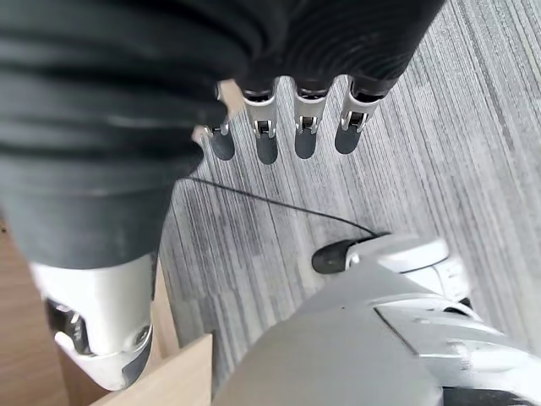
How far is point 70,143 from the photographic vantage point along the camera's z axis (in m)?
0.04

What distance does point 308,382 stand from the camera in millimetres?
109

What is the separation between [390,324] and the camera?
0.15m

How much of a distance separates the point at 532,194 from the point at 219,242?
0.67 m

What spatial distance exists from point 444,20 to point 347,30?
0.74m

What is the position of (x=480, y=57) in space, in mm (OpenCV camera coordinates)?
(461, -329, 542)

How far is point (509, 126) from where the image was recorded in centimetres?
51.8

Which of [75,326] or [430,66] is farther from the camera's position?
[430,66]

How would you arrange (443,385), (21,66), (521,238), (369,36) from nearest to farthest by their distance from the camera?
(21,66), (369,36), (443,385), (521,238)

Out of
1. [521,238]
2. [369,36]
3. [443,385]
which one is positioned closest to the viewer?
[369,36]

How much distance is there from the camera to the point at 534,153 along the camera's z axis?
0.50 meters

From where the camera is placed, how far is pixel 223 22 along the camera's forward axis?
0.04 m

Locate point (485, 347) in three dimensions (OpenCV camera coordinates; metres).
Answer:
(0.111, 0.064, 0.128)

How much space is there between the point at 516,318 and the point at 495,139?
350 mm

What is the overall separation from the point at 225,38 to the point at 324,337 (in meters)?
0.13

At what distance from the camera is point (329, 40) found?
0.209ft

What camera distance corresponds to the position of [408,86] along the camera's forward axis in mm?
585

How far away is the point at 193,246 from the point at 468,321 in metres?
0.65

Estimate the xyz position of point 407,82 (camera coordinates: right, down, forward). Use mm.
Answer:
(331, -295, 586)

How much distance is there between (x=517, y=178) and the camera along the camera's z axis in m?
0.51

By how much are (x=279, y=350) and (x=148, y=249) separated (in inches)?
3.92

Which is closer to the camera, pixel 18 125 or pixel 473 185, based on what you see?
pixel 18 125

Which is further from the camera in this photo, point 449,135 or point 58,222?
point 449,135
